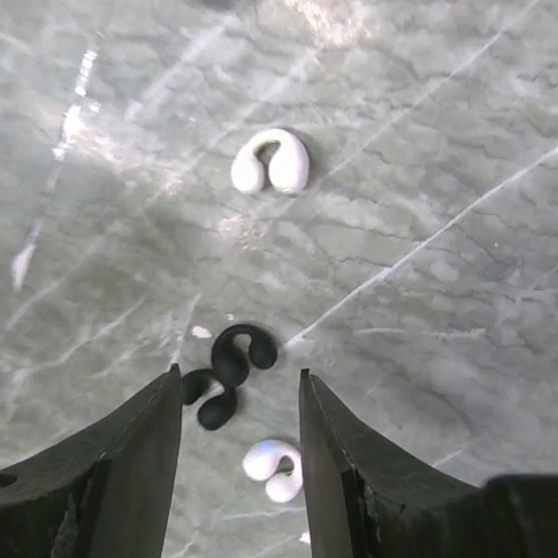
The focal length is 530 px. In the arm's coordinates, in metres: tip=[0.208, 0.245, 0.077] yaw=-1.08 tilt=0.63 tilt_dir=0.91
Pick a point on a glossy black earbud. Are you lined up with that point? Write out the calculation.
Glossy black earbud: at (230, 366)
Going straight down, the gripper lands at: (292, 318)
Gap right in the picture ≈ -0.023 m
Gap up in the picture ≈ -0.020 m
Picture right, in the arm's axes = (cos(yaw), sin(yaw)) = (cos(-1.08), sin(-1.08)) = (0.471, -0.882)
Picture up, in the arm's axes = (-sin(yaw), cos(yaw)) = (0.882, 0.471)
Move = gap right · picture right + gap up · picture up = -0.023 · (0.471, -0.882) + (-0.020) · (0.882, 0.471) = (-0.028, 0.011) m
Goal = tip + move = (0.208, 0.245) + (-0.028, 0.011) = (0.180, 0.256) m
Distance to move = √((-0.028)² + 0.011²) = 0.030 m
Lined up (within 0.02 m)? 0.030 ≥ 0.02, so no
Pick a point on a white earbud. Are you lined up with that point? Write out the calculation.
White earbud: at (291, 162)
Going straight down, the gripper lands at: (292, 318)
Gap right in the picture ≈ 0.002 m
Gap up in the picture ≈ 0.059 m
Picture right, in the arm's axes = (cos(yaw), sin(yaw)) = (cos(-1.08), sin(-1.08)) = (0.471, -0.882)
Picture up, in the arm's axes = (-sin(yaw), cos(yaw)) = (0.882, 0.471)
Move = gap right · picture right + gap up · picture up = 0.002 · (0.471, -0.882) + 0.059 · (0.882, 0.471) = (0.053, 0.026) m
Goal = tip + move = (0.208, 0.245) + (0.053, 0.026) = (0.261, 0.271) m
Distance to move = √(0.053² + 0.026²) = 0.059 m
Lined up (within 0.02 m)? 0.059 ≥ 0.02, so no
